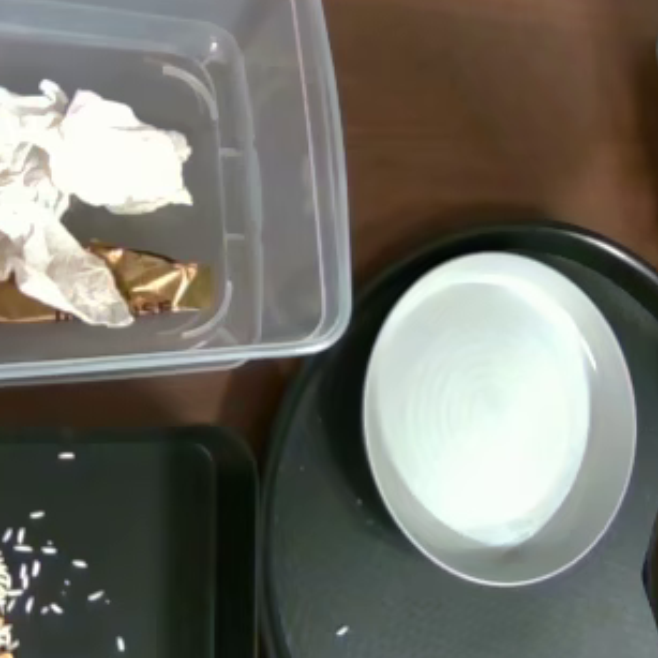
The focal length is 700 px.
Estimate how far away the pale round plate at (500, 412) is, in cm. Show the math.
True size ≈ 18.8 cm
Opposite edges: (500, 253), (500, 584)
Size in the image = 584 − 253 = 331 px
Distance = focal length × true size / size in the image = 700 × 18.8 / 331 = 39.8 cm
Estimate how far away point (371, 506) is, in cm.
37.8
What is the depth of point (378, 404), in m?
0.383
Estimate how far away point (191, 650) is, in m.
0.332
